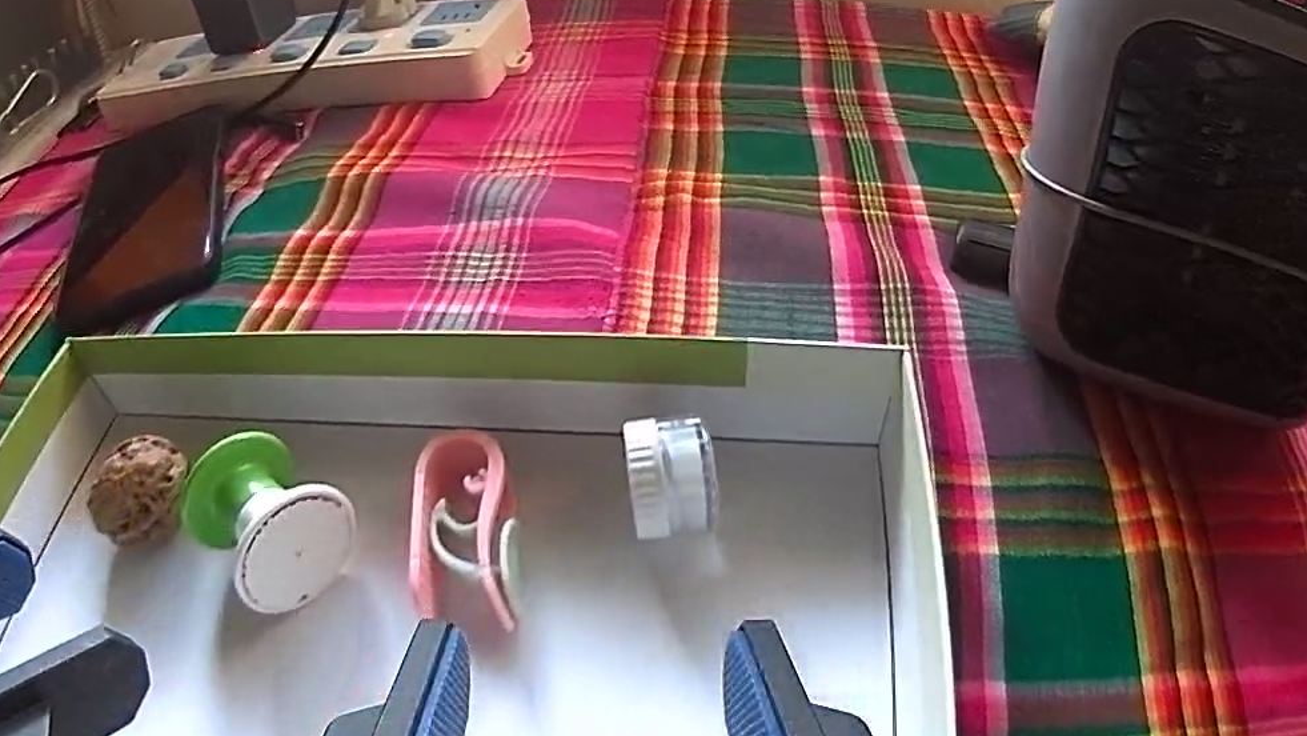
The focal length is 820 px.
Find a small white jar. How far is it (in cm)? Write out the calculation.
Location: (666, 478)
Endpoints: (666, 421), (677, 536)
Apparent span = √((677 - 666)² + (536 - 421)²) = 116 px
Actual span ≈ 2.5 cm
Distance = focal length × actual span / apparent span = 820 × 2.5 / 116 = 17.7 cm
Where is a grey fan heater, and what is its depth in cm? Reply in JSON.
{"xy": [1234, 168], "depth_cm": 14.0}
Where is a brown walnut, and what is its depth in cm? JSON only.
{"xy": [137, 486], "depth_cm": 18.9}
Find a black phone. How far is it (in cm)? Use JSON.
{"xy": [149, 223], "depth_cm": 30.5}
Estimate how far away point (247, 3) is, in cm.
35.6
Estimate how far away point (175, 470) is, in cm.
19.7
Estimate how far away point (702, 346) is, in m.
0.185
